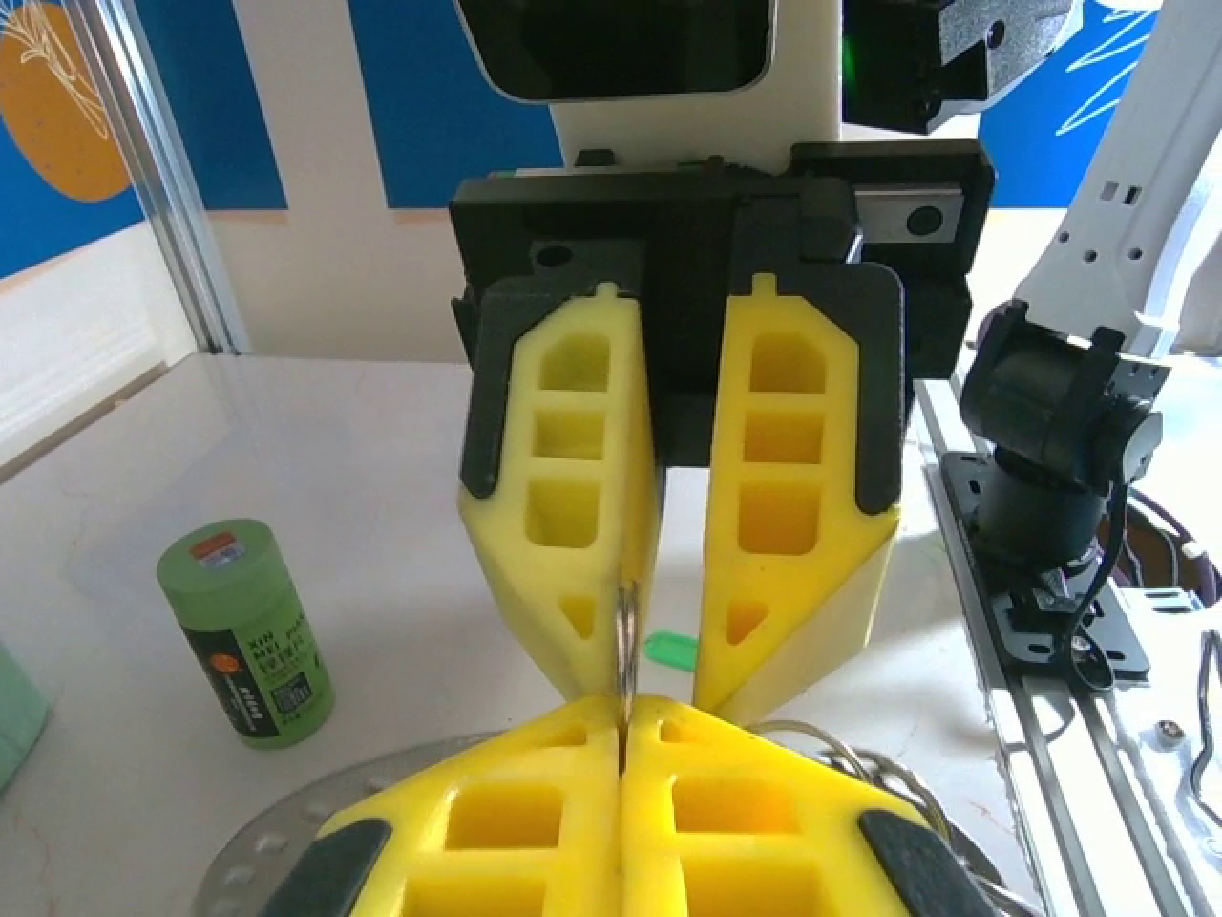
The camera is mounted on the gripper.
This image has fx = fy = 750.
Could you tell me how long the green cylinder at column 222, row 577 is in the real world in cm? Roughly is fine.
roughly 11 centimeters
